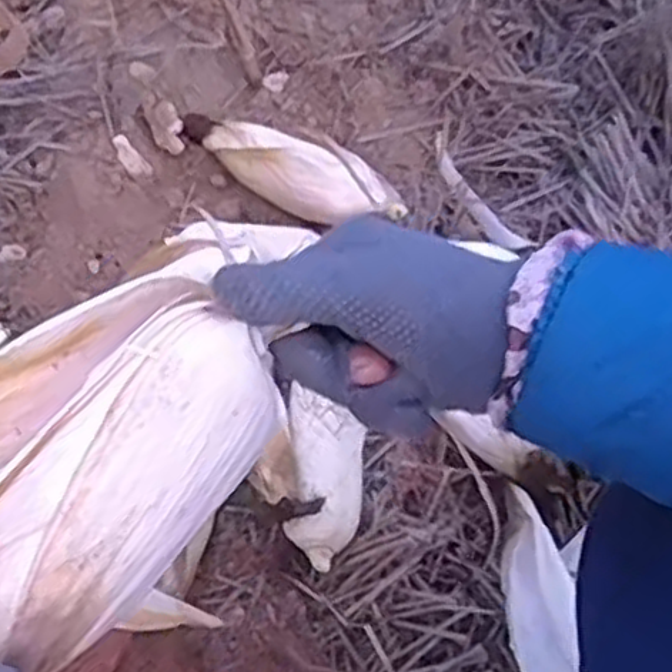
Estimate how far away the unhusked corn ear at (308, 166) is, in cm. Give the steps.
Opposite edges: (185, 137), (400, 197)
Physical size ≈ 22.3 cm
Size in the image = √((400 - 185)² + (197 - 137)²) = 223 px
Focal length ≈ 930 px
Distance from the camera = focal length · physical size / size in the image = 930 · 22.3 / 223 = 93.0 cm
